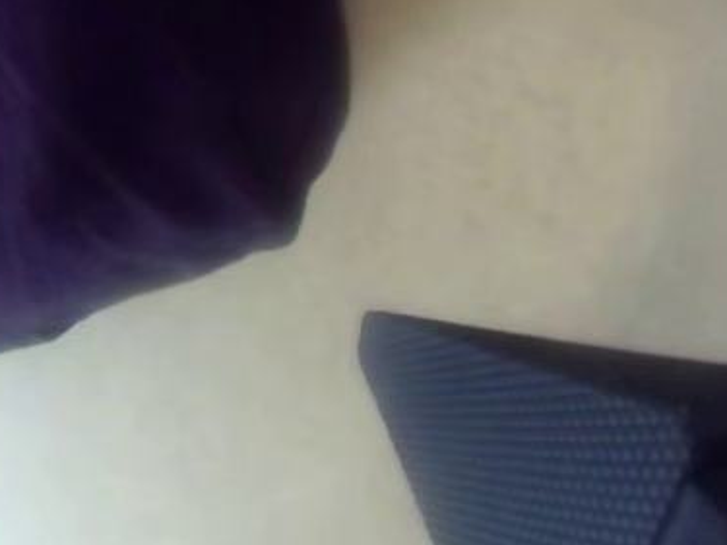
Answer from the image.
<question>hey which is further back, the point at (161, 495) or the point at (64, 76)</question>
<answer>The point at (161, 495) is the more distant one.</answer>
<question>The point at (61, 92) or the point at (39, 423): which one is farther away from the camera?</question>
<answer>The farther one is the point at (39, 423).</answer>
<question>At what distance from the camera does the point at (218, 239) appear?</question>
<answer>The point at (218, 239) sits about 11.5 cm away.</answer>
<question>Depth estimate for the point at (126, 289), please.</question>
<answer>The camera is 12.6 cm from the point at (126, 289).</answer>
